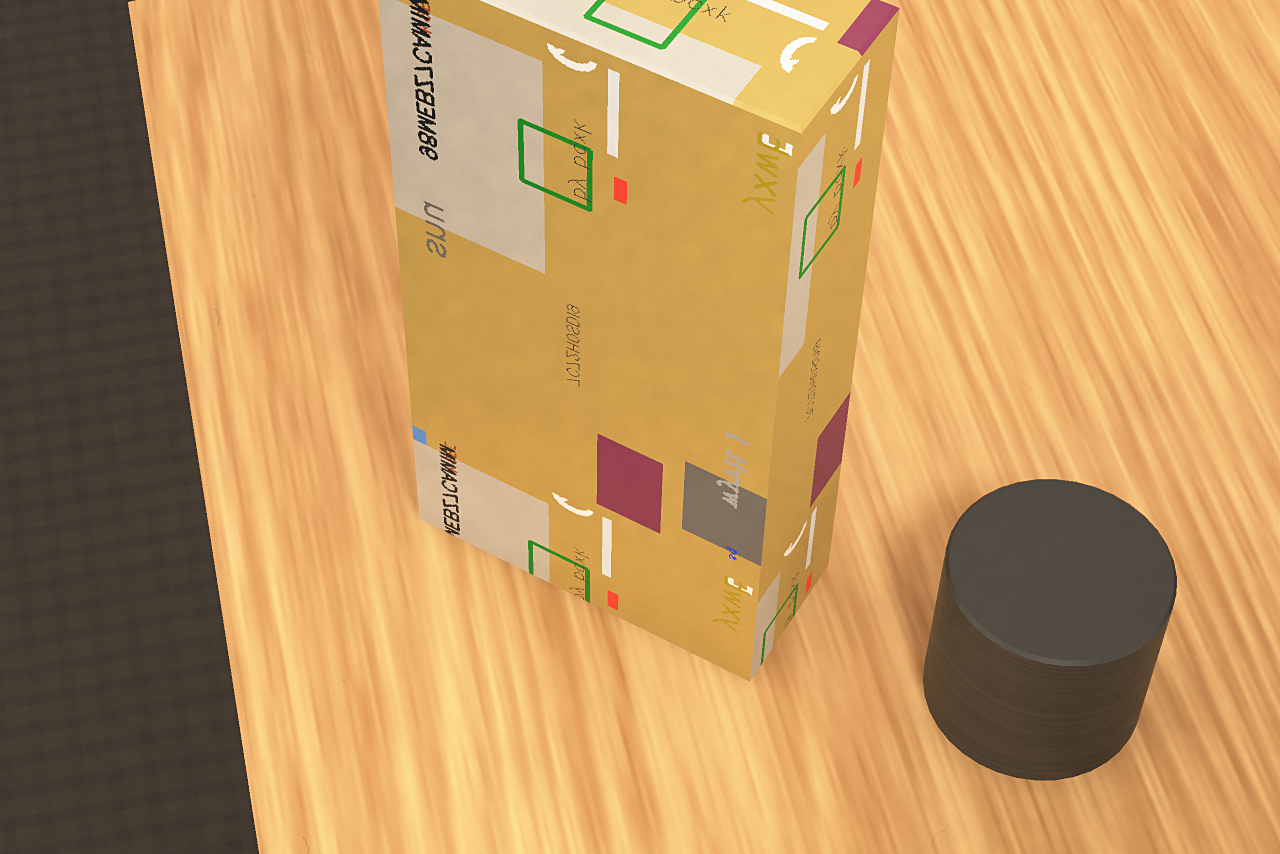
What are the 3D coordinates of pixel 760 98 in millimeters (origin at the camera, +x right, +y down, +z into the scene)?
(20, -56, 434)

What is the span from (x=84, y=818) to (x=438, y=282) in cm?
94.6

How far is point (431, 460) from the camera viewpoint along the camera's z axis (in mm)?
564

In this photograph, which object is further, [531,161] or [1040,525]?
[1040,525]

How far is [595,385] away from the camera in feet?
1.678

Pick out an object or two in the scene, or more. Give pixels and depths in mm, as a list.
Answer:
- cylinder (1047, 628): 515 mm

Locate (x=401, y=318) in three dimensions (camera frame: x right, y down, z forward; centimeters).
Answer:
(-5.8, -2.6, 62.4)

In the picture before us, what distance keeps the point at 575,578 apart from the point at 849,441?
79mm

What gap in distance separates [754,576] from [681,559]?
18mm

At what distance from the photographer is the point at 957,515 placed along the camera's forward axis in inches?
23.18

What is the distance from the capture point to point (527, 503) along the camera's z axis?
55.5cm

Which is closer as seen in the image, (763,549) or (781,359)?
(781,359)

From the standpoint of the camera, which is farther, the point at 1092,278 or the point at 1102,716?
the point at 1092,278

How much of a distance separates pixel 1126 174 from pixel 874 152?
20.4 cm

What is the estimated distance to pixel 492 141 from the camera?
475 mm

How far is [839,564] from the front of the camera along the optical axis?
0.579 meters

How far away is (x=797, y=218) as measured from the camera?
448 mm

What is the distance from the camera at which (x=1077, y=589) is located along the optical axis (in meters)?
0.521
